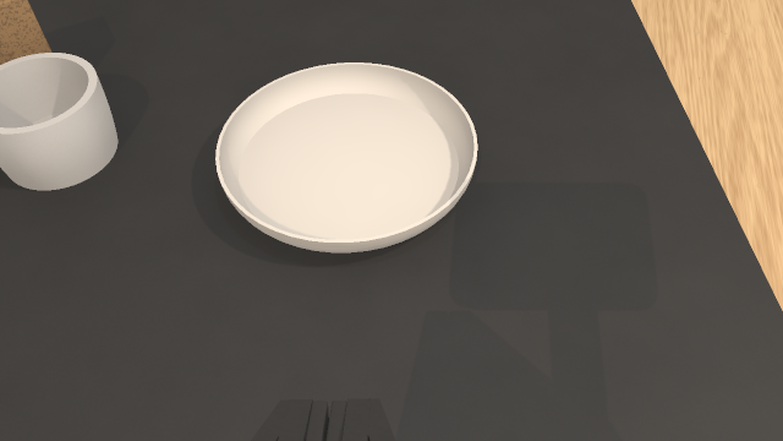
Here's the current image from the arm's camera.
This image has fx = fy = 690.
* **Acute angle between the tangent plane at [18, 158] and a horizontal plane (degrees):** 88°
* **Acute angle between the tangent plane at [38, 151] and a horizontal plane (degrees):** 89°
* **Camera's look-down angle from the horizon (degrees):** 49°
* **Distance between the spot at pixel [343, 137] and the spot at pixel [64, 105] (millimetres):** 123 millimetres
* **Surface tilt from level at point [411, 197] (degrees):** 0°
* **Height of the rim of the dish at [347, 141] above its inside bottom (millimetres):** 12 millimetres
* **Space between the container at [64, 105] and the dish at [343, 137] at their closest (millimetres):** 47 millimetres
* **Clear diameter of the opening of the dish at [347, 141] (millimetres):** 99 millimetres
